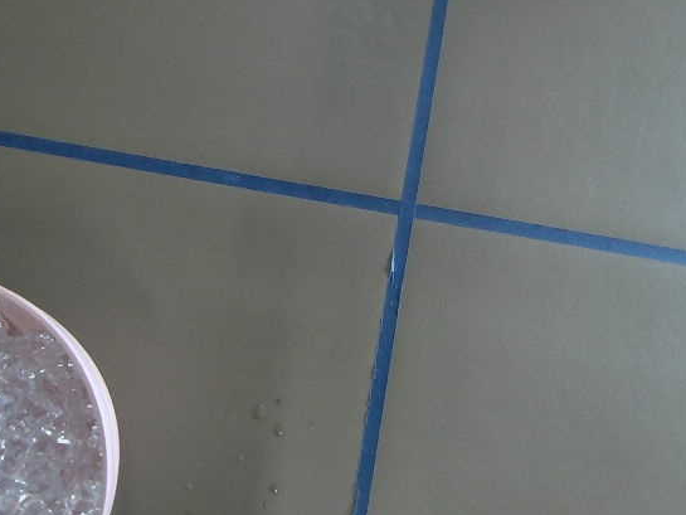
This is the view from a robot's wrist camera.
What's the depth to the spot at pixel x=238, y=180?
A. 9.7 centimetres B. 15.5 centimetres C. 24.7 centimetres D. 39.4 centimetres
D
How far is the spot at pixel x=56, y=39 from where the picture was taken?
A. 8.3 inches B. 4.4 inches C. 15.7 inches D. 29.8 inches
C
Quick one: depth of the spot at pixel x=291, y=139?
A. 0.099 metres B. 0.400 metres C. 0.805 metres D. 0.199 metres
B
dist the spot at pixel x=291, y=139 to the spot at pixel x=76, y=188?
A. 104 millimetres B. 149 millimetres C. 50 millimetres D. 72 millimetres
B
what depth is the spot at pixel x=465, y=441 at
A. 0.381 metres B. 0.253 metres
A
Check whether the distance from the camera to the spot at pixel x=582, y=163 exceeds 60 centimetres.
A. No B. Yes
A
